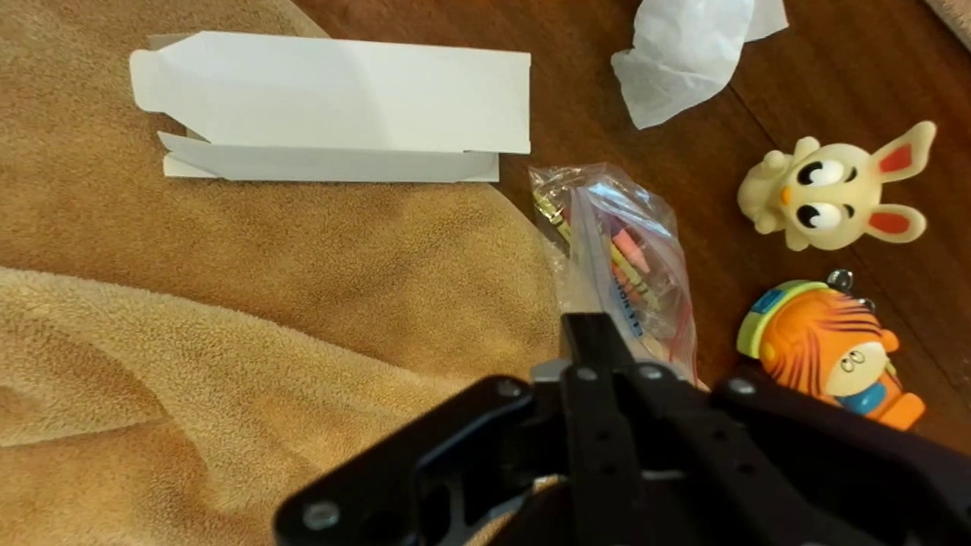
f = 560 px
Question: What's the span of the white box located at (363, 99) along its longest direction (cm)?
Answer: about 19.5 centimetres

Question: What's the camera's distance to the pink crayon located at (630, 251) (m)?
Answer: about 0.355 metres

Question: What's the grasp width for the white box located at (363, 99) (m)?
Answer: about 0.074 metres

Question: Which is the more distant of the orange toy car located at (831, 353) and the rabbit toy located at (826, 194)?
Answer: the orange toy car

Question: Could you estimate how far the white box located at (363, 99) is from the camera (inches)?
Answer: about 11.2 inches

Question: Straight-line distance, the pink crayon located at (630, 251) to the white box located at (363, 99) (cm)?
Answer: about 18.5 centimetres

